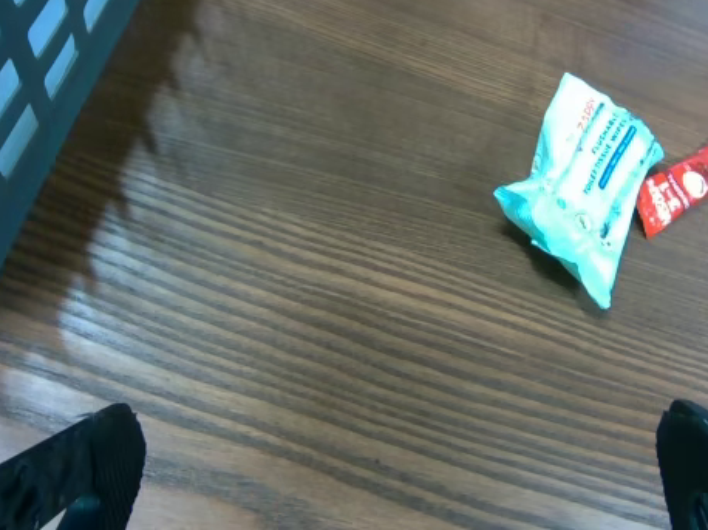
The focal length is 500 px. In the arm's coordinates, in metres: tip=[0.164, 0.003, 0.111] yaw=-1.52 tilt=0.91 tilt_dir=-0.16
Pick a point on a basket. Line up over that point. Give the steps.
Basket: at (11, 33)
Where the gripper would land: (321, 455)
Gap right in the image ≈ -0.113 m
Gap up in the image ≈ 0.114 m
Image right, in the arm's axes = (cos(yaw), sin(yaw)) = (cos(-1.52), sin(-1.52)) = (0.051, -0.999)
Image up, in the arm's axes = (-sin(yaw), cos(yaw)) = (0.999, 0.051)
Move = gap right × image right + gap up × image up = -0.113 × (0.051, -0.999) + 0.114 × (0.999, 0.051) = (0.108, 0.119) m
Goal = tip + move = (0.164, 0.003) + (0.108, 0.119) = (0.272, 0.122) m
Distance to move = √(0.108² + 0.119²) = 0.161 m
Lined up before the move (within 0.02 m)? 0.161 ≥ 0.02, so no
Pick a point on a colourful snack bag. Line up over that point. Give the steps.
Colourful snack bag: at (572, 204)
Where the gripper would land: (321, 455)
Gap right in the image ≈ 0.116 m
Gap up in the image ≈ 0.120 m
Image right, in the arm's axes = (cos(yaw), sin(yaw)) = (cos(-1.52), sin(-1.52)) = (0.051, -0.999)
Image up, in the arm's axes = (-sin(yaw), cos(yaw)) = (0.999, 0.051)
Move = gap right × image right + gap up × image up = 0.116 × (0.051, -0.999) + 0.120 × (0.999, 0.051) = (0.126, -0.110) m
Goal = tip + move = (0.164, 0.003) + (0.126, -0.110) = (0.290, -0.107) m
Distance to move = √(0.126² + (-0.110)²) = 0.167 m
Lined up before the move (within 0.02 m)? 0.167 ≥ 0.02, so no
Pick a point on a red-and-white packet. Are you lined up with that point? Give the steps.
Red-and-white packet: at (677, 187)
Where the gripper would land: (321, 455)
Gap right in the image ≈ 0.206 m
Gap up in the image ≈ 0.156 m
Image right, in the arm's axes = (cos(yaw), sin(yaw)) = (cos(-1.52), sin(-1.52)) = (0.051, -0.999)
Image up, in the arm's axes = (-sin(yaw), cos(yaw)) = (0.999, 0.051)
Move = gap right × image right + gap up × image up = 0.206 × (0.051, -0.999) + 0.156 × (0.999, 0.051) = (0.166, -0.198) m
Goal = tip + move = (0.164, 0.003) + (0.166, -0.198) = (0.330, -0.195) m
Distance to move = √(0.166² + (-0.198)²) = 0.258 m
Lined up (within 0.02 m)? 0.258 ≥ 0.02, so no
